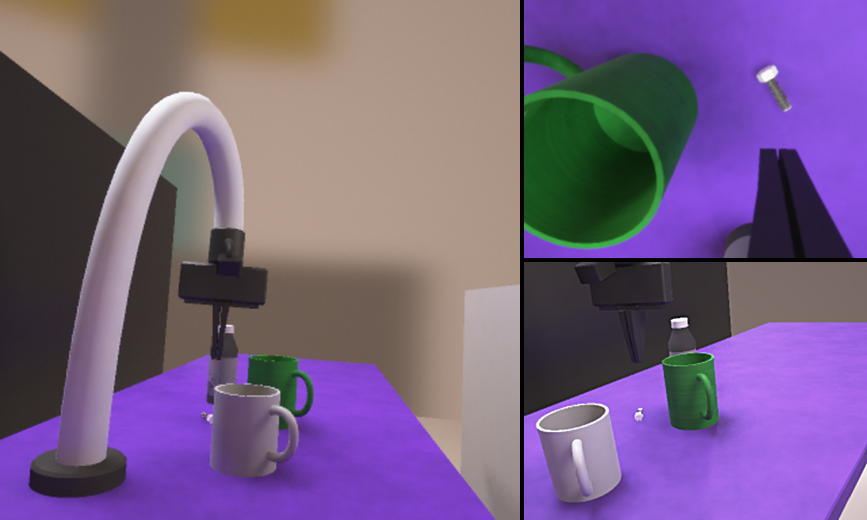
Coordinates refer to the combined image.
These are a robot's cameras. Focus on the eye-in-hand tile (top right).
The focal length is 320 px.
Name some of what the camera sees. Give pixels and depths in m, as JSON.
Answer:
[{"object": "mug", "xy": [583, 145], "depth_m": 0.224}, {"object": "bolt", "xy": [773, 86], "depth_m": 0.211}]

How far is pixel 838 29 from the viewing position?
198 millimetres

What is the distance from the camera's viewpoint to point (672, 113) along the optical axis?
174 millimetres

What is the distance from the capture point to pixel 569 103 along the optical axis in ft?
0.68

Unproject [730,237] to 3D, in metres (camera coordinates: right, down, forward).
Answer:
(0.030, 0.089, 0.269)

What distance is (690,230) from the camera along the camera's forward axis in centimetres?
27.9

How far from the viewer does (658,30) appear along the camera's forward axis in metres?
0.22

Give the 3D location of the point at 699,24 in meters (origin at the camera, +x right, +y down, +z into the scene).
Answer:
(0.003, -0.071, 0.213)

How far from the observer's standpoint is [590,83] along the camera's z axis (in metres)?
0.15

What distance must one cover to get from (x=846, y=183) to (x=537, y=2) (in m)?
0.26

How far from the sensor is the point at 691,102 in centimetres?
21.5

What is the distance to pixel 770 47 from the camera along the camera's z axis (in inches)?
8.28
